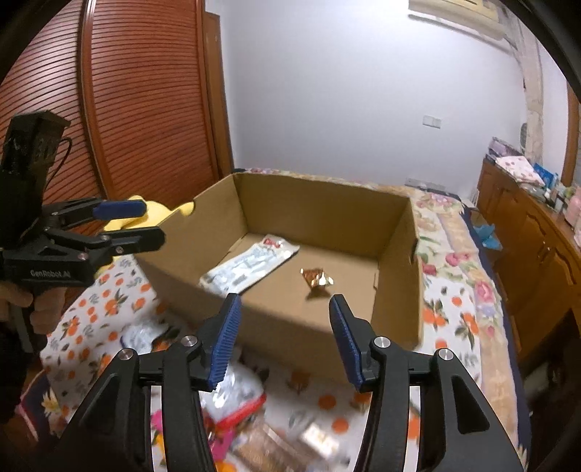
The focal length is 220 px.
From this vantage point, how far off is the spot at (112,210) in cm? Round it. 17 cm
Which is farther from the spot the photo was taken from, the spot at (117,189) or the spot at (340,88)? the spot at (340,88)
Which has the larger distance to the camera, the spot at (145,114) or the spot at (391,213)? the spot at (145,114)
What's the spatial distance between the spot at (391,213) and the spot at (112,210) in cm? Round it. 36 cm
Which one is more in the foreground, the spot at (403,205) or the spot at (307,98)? the spot at (403,205)
